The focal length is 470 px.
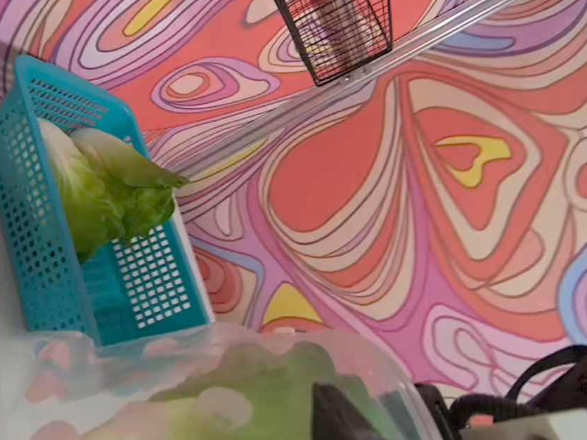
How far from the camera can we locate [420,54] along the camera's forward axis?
96.9 cm

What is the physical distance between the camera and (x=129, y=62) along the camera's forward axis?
653 mm

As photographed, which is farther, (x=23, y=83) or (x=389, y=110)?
(x=389, y=110)

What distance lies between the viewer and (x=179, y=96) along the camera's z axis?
802mm

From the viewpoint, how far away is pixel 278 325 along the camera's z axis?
0.971 metres

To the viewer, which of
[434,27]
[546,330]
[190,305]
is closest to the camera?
[190,305]

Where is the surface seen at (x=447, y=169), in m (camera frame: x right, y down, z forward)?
(0.248, -0.089, 0.931)

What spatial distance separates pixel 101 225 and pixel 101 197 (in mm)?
33

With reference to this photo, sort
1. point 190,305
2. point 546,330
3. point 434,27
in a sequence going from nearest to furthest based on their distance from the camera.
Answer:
point 190,305, point 546,330, point 434,27

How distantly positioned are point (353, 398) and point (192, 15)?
0.527m

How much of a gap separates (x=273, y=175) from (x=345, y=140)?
0.153 meters

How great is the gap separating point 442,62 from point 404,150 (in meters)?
0.166

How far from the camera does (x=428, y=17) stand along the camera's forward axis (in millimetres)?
927

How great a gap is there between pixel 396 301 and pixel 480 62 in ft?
1.372

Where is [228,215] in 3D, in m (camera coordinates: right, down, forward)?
(-0.140, -0.010, 1.021)

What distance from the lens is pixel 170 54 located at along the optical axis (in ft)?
2.258

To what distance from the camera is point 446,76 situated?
3.125 feet

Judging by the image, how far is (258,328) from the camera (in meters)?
0.983

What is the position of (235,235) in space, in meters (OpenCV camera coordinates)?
(-0.124, 0.028, 1.011)

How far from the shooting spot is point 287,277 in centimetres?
97.6

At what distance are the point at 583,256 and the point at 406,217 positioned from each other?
0.232 metres

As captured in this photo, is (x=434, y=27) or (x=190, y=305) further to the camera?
(x=434, y=27)

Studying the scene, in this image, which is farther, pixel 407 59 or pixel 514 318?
pixel 407 59
